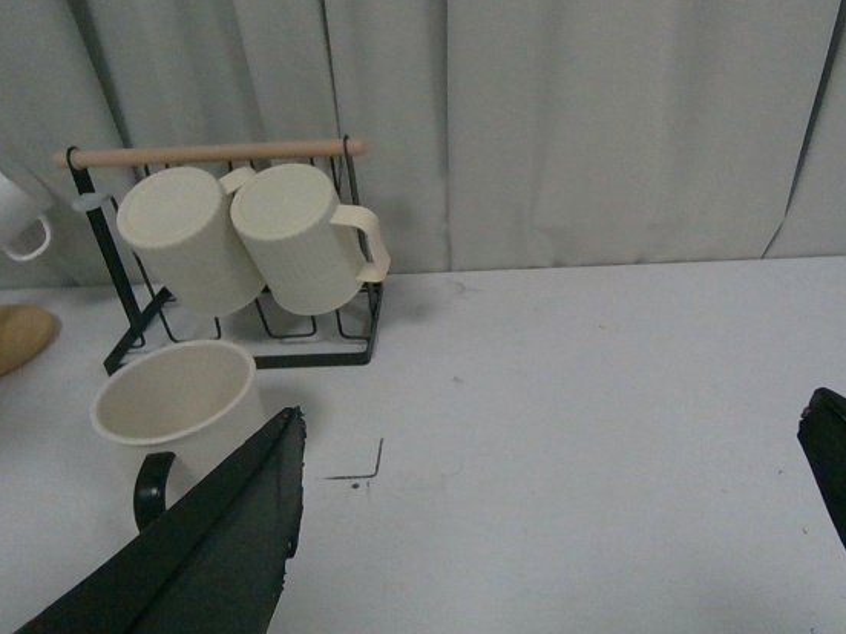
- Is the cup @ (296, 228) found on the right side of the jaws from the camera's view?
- Nope
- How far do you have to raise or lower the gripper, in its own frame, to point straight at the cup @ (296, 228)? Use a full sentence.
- The TCP, moving up or down in the gripper's own frame to center on the cup @ (296, 228), needs to go 11.4 centimetres down.
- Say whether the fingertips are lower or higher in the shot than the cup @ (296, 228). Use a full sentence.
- The fingertips are lower in the shot.
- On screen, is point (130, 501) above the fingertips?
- Nope.
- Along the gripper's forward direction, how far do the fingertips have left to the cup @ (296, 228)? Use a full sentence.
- Along the gripper's pointing direction, the cup @ (296, 228) lies ahead of the fingertips by 30.4 centimetres.
